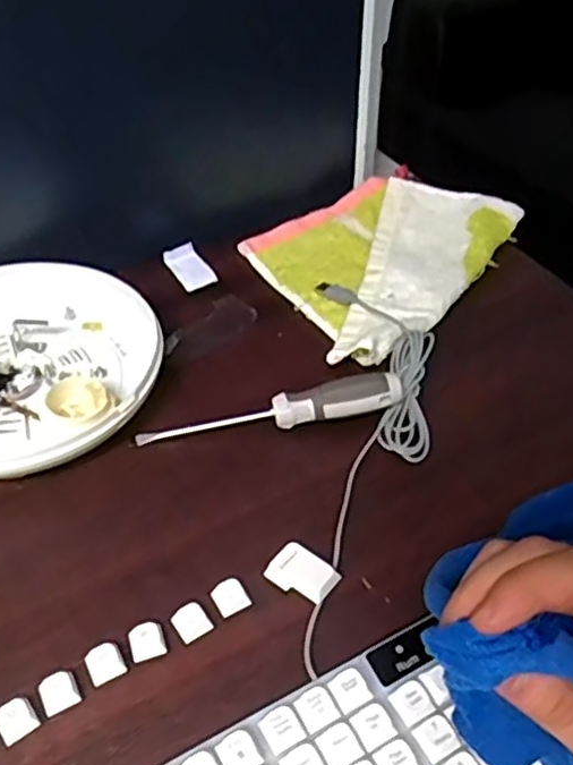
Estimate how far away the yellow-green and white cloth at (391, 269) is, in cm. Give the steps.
Opposite edges: (321, 330), (513, 203)
Physical size across the view: about 19.2 cm
Apparent size = sqrt((513 - 321)^2 + (330 - 203)^2) = 230 px
Focal length: about 730 px
Depth = focal length * physical size / apparent size = 730 * 19.2 / 230 = 60.9 cm
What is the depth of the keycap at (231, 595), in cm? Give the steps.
Opposite edges: (220, 582), (238, 613)
Physical size across the view: about 2.0 cm
Apparent size = sqrt((238 - 220)^2 + (613 - 582)^2) = 36 px
Depth = focal length * physical size / apparent size = 730 * 2.0 / 36 = 40.6 cm
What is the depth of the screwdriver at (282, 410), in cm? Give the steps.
Opposite edges: (133, 440), (402, 386)
Physical size across the view: about 18.2 cm
Apparent size = sqrt((402 - 133)^2 + (440 - 386)^2) = 274 px
Depth = focal length * physical size / apparent size = 730 * 18.2 / 274 = 48.5 cm
